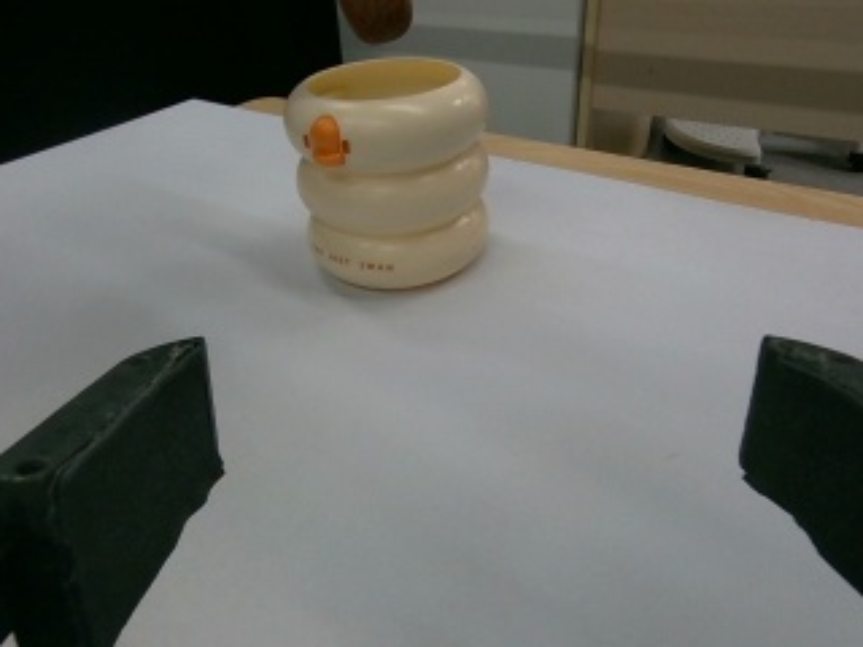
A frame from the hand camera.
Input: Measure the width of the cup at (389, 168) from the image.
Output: The width across the cup at (389, 168) works out to 9.5 cm.
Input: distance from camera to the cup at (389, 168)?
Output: Seen from the camera, the cup at (389, 168) lies at a depth of 26.9 cm.
